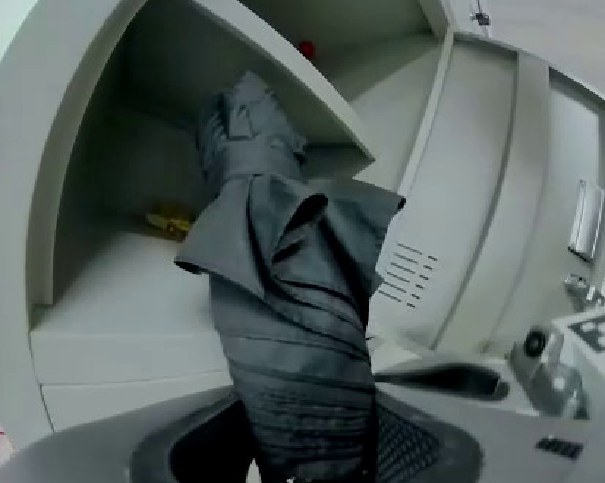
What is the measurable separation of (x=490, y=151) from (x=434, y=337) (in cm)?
21.4

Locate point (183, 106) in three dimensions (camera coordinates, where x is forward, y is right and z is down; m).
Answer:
(0.322, -0.193, -0.229)

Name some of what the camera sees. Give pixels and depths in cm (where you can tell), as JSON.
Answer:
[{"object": "open locker", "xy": [100, 125]}, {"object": "umbrella", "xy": [290, 315], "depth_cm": 7.6}, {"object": "shelf", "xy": [274, 53]}]

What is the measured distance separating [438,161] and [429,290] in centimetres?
14.3

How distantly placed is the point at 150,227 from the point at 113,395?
32.3 centimetres

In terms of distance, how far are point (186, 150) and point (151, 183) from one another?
0.099m

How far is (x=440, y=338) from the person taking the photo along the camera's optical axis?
0.189 metres

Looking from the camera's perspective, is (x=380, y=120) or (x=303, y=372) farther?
(x=380, y=120)

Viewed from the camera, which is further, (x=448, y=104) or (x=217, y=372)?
(x=448, y=104)

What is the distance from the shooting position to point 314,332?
0.076 meters

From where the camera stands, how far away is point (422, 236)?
8.65 inches

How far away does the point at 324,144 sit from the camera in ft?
1.040

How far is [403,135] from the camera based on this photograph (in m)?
0.254

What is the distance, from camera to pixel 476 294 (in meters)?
0.179

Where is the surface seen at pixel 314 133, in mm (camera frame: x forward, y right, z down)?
(286, 15, -144)

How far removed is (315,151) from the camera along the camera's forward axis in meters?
0.346

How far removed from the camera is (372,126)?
0.287m

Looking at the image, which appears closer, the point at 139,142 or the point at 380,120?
the point at 380,120
